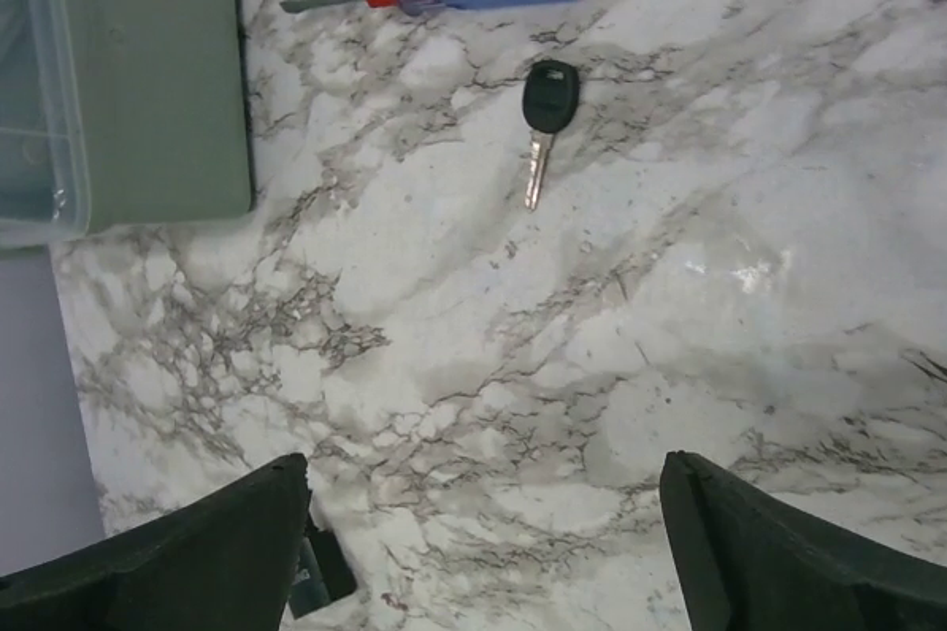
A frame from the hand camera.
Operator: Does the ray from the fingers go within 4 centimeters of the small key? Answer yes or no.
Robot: Yes
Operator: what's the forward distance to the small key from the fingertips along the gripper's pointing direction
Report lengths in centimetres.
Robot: 18.7 centimeters
